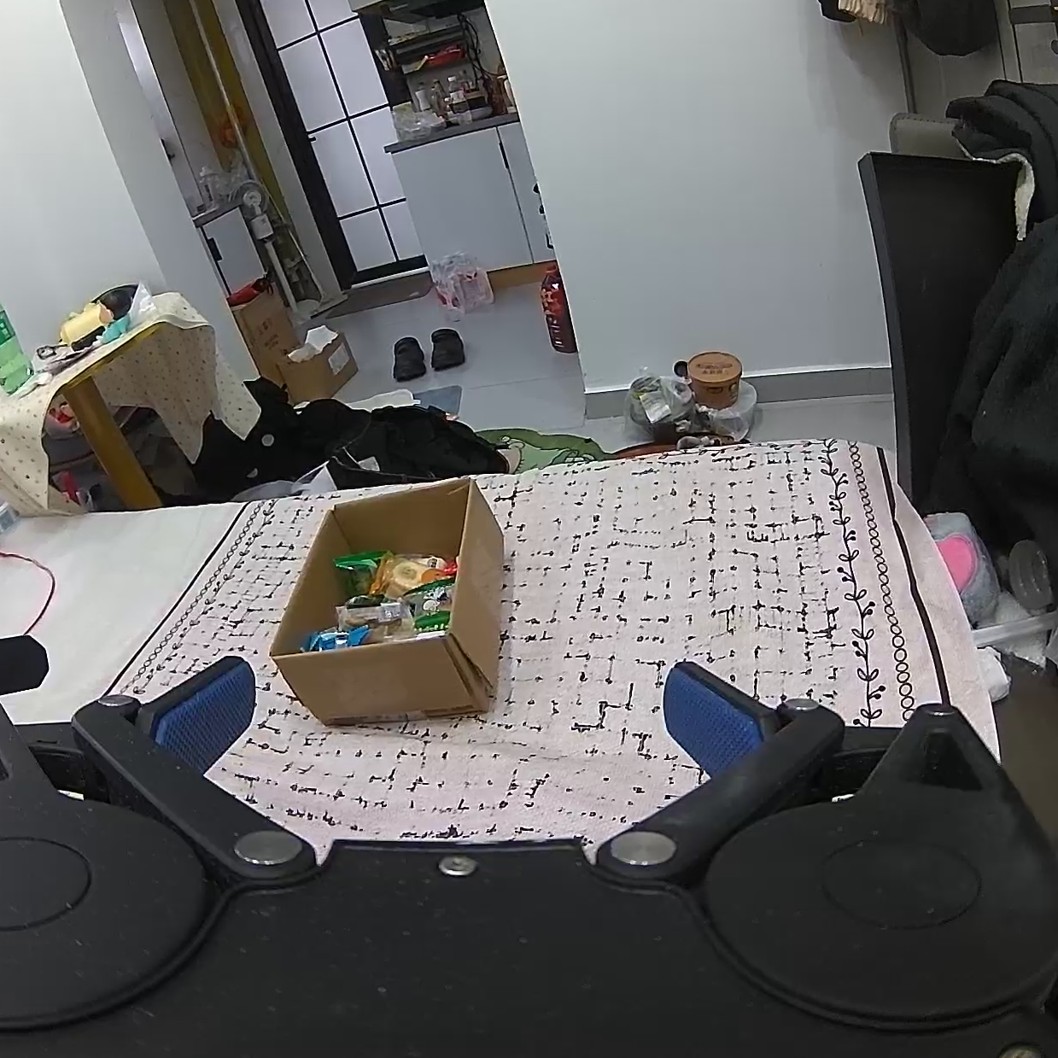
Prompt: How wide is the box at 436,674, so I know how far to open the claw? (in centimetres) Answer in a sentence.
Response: My estimate is 18.8 cm.

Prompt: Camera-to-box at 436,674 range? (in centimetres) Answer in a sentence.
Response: That's 46.6 cm.

